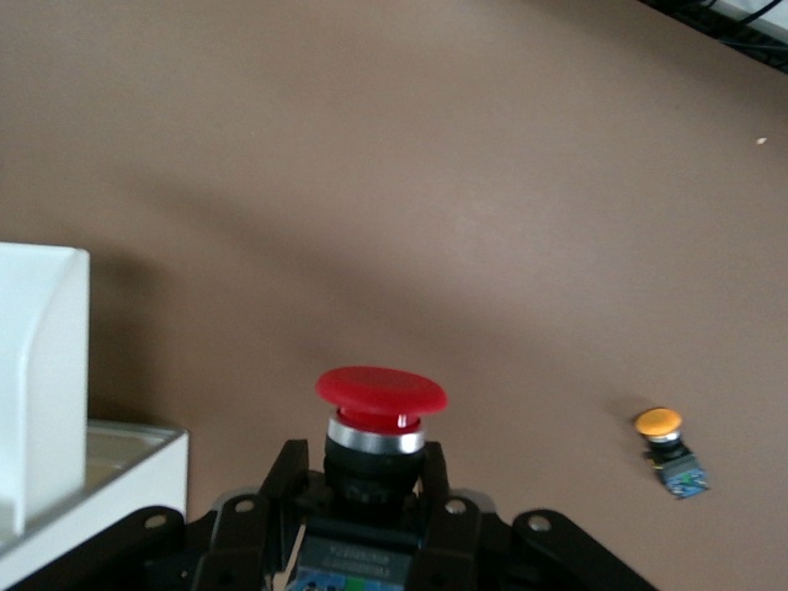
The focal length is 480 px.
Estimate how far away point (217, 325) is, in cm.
52.1
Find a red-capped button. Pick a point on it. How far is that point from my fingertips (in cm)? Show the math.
Where the fingertips would meet: pixel (365, 470), depth: about 16.4 cm
Red-capped button: pixel (384, 400), depth: about 14.0 cm
Forward = object depth - fingertip depth = 14.0 - 16.4 = -2.4 cm
Right of the fingertips: about 0.7 cm
Down from the fingertips: about -2.9 cm
Straight-line distance = sqrt(forward^2 + right^2 + down^2) = sqrt((-2.4)^2 + 0.7^2 + (-2.9)^2) = 3.8 cm
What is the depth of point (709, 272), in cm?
45.4
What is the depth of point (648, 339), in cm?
46.7
